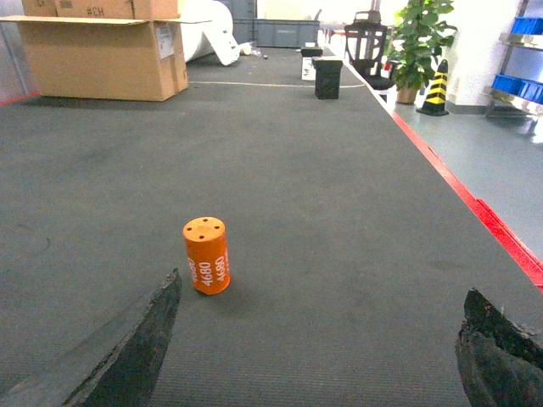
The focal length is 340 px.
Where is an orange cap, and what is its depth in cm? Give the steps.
Location: (206, 255)
Edge pixels: (201, 217), (215, 294)
Size in the image = sqrt((215 - 201)^2 + (294 - 217)^2) = 78 px
Real size: about 9.0 cm
Distance = focal length * real size / size in the image = 340 * 9.0 / 78 = 39.2 cm
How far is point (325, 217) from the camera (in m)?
0.543
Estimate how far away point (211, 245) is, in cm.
35.6
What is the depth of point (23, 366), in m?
0.314
